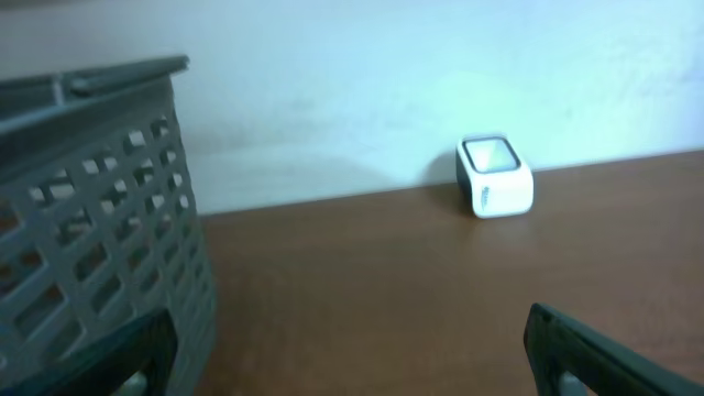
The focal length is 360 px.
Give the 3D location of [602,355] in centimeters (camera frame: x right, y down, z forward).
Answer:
(4.8, 3.0, 6.7)

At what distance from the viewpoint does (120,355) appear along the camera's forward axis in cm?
7.3

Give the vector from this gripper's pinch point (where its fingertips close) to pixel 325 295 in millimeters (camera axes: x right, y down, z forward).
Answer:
(-33, 82, 335)

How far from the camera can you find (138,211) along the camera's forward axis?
242mm

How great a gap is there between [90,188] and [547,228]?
0.515m

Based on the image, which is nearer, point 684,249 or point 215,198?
point 684,249

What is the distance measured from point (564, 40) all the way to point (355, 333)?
553 millimetres

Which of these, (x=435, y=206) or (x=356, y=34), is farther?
(x=435, y=206)

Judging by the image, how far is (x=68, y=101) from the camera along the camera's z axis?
18.5 cm

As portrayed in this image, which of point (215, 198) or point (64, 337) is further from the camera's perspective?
point (215, 198)

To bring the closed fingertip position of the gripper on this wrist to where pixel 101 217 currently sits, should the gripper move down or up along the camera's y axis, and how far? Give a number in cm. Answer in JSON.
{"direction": "up", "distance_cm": 2.3}

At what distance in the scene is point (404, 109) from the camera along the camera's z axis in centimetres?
60.1

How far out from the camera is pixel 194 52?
0.548m

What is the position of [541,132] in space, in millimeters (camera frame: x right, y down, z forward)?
(335, -118, 631)

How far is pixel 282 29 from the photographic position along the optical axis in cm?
53.9

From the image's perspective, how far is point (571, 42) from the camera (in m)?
0.566

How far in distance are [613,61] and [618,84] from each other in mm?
43

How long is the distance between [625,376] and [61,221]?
227 millimetres

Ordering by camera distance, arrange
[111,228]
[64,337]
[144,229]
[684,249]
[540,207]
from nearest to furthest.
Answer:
[64,337] → [111,228] → [144,229] → [684,249] → [540,207]

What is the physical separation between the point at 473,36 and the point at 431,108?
12.5 cm

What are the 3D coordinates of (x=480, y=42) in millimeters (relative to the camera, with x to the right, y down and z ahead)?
(201, -247, 560)

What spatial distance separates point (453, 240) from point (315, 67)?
0.339 metres

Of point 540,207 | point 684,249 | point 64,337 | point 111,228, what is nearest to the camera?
point 64,337

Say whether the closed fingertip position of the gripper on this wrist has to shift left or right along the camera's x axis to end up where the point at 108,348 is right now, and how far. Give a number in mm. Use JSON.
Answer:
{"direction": "left", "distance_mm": 48}

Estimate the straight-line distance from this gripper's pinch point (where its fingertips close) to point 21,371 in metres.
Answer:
0.159

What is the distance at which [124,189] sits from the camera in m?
0.235

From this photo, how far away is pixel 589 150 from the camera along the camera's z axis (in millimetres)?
651
